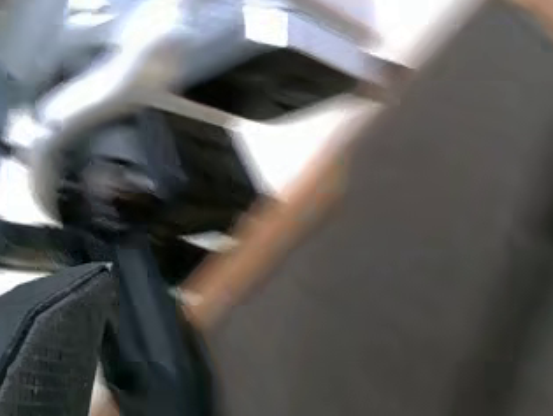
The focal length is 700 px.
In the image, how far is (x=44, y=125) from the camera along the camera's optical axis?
0.192 metres

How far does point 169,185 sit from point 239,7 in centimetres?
4.8

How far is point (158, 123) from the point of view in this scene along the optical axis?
18.4cm

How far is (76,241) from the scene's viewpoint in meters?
0.195

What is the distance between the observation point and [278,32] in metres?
0.160

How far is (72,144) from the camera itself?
0.193m

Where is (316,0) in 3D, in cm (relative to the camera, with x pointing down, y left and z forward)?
(-5.0, -1.0, 16.8)

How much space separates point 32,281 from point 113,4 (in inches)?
5.45

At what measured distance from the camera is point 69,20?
210mm

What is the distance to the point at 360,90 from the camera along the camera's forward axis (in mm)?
184

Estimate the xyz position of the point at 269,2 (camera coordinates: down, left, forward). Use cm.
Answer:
(-4.8, 0.2, 16.3)

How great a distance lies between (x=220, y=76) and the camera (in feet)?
0.569

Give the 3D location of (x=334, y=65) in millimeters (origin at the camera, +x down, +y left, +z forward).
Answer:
(-35, -14, 172)

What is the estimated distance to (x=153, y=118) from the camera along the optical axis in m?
0.184
